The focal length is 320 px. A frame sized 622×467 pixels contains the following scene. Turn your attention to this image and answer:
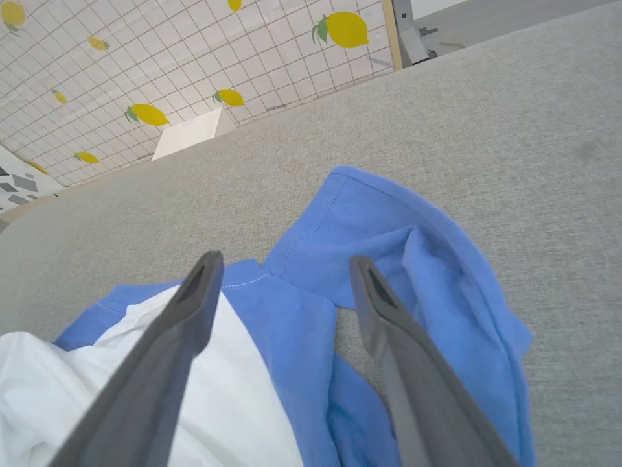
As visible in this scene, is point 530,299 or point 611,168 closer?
point 530,299

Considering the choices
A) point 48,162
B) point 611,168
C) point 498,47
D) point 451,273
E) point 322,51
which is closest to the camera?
point 451,273

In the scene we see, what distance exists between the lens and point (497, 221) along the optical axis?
195 millimetres

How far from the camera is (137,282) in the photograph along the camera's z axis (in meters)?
0.272

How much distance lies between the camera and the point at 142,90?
0.815 metres

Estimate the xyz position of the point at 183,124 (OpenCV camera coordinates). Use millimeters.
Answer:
(-376, -324, 906)

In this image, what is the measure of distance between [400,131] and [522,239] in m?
0.123

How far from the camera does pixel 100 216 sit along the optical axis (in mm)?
367

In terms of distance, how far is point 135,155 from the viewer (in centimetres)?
101.1

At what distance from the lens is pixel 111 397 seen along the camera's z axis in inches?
2.25

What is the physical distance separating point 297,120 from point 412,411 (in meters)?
0.311

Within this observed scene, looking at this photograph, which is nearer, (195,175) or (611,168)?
(611,168)

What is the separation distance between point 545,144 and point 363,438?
8.04 inches

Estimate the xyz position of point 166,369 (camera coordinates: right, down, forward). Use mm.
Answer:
(-32, 30, 67)

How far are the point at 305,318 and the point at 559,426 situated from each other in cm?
12.1

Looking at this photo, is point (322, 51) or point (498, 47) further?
point (322, 51)

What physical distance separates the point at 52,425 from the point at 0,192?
1517 millimetres

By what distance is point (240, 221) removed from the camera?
0.270m

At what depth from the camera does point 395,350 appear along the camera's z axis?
0.076 metres

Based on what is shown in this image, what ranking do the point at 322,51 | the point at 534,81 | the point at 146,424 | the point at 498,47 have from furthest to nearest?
the point at 322,51, the point at 498,47, the point at 534,81, the point at 146,424

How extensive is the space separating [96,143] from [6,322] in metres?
0.834

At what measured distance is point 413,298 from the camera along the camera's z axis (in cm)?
17.8

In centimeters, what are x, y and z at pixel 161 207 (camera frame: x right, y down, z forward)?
(-16.0, -2.8, 32.7)
